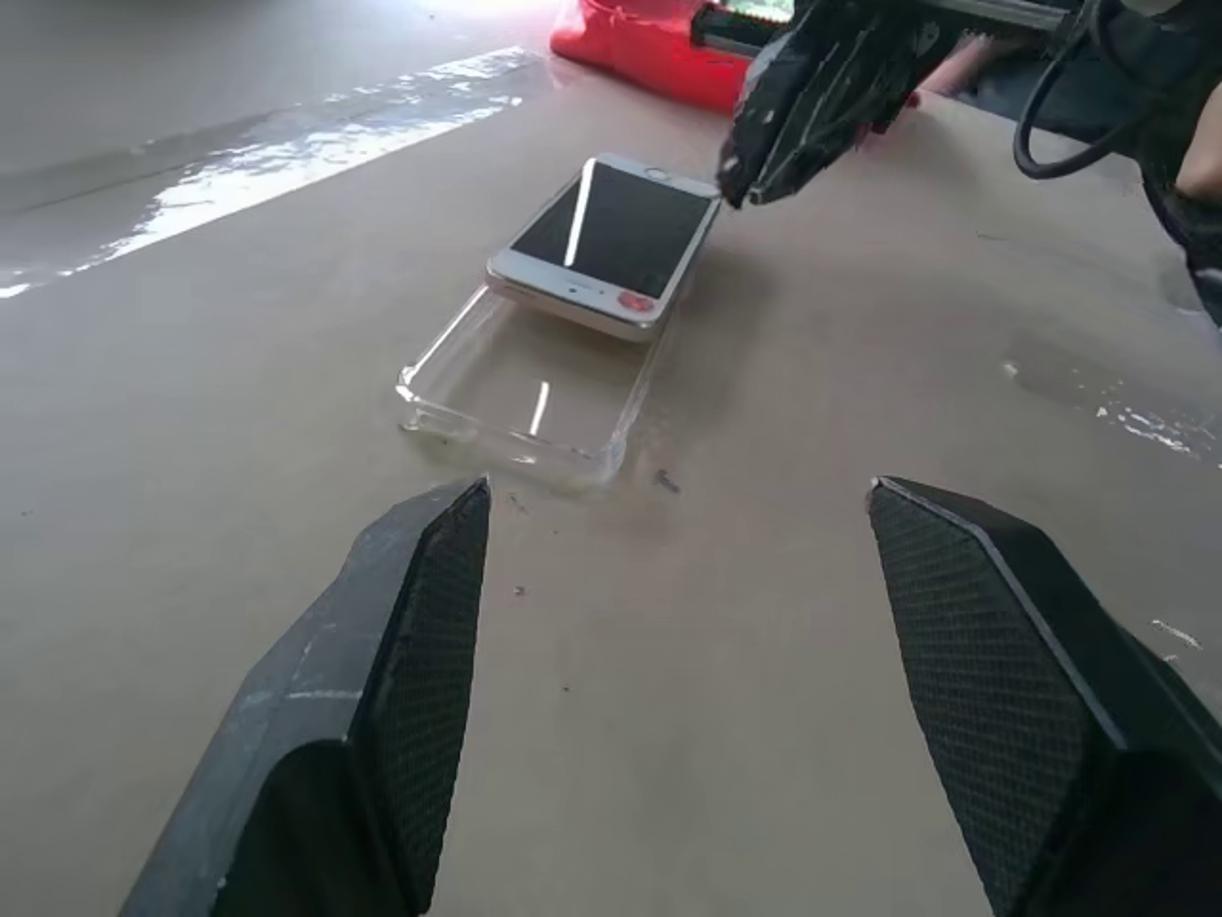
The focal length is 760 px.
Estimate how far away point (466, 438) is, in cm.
18.9
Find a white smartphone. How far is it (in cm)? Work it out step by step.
Position in the image: (604, 258)
Endpoints: (537, 216), (689, 269)
Apparent size = √((689 − 537)² + (269 − 216)²) = 161 px
True size ≈ 5.5 cm
Depth = focal length × true size ÷ apparent size = 760 × 5.5 ÷ 161 = 26.0 cm
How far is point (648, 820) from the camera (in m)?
0.123
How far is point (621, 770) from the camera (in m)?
0.129
